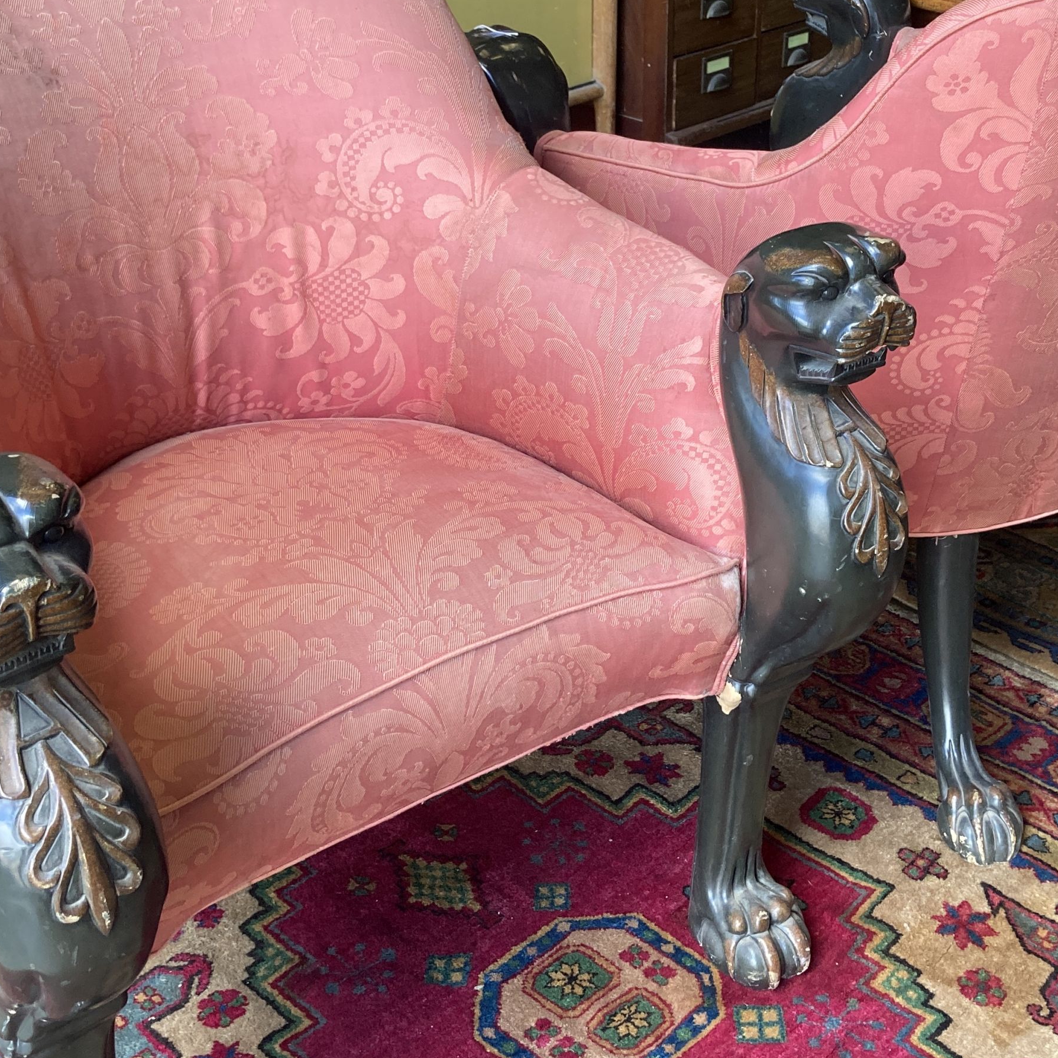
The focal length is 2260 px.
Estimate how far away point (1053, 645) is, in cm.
248.5
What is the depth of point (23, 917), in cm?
145.0
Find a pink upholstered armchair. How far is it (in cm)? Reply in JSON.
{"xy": [1021, 246], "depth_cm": 183.4}
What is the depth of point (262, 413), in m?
2.011
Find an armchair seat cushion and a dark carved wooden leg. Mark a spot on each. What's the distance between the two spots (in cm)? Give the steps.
Armchair seat cushion: at (368, 628), depth ≈ 167.2 cm
Dark carved wooden leg: at (795, 548), depth ≈ 174.8 cm
Gap in the image plane ≈ 32.8 cm
Depth gap = 174.8 - 167.2 = 7.6 cm
Total distance = sqrt(gap in the image plane^2 + depth gap^2) = sqrt(32.8^2 + 7.6^2) = 33.7 cm
